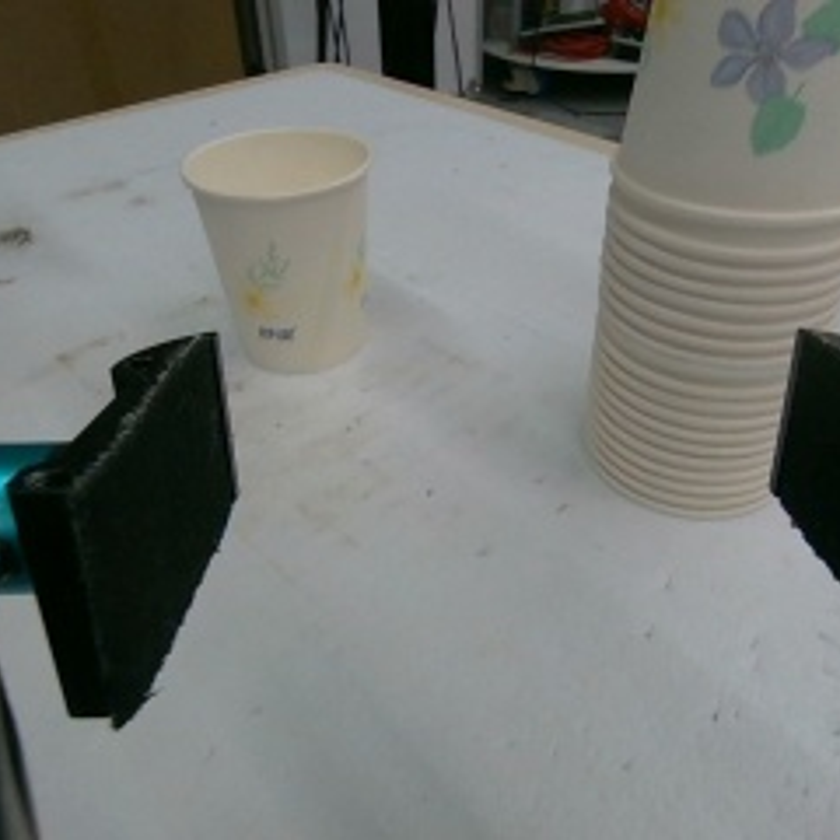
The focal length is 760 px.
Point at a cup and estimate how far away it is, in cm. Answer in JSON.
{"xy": [313, 327], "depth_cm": 29.9}
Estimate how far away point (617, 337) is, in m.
0.231
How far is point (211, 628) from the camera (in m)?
0.216
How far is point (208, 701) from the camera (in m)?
0.198
